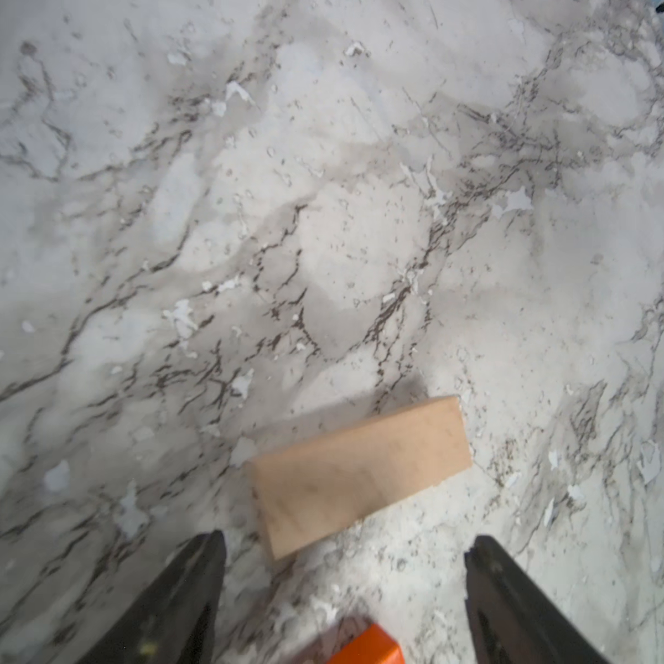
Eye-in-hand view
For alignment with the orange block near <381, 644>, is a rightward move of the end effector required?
Yep
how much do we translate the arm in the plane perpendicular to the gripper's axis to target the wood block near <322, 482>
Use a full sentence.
The in-plane displacement between the gripper axis and the wood block near <322, 482> amounts to 0.5 cm to the left and 0.3 cm up.
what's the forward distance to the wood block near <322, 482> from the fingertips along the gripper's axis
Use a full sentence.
In the gripper's forward direction, the gap from the tips to the wood block near <322, 482> measures 1.7 cm.
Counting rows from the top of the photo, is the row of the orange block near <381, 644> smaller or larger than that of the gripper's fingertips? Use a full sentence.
The row number is larger for the orange block near <381, 644>.
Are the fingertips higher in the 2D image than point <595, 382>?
Nope.
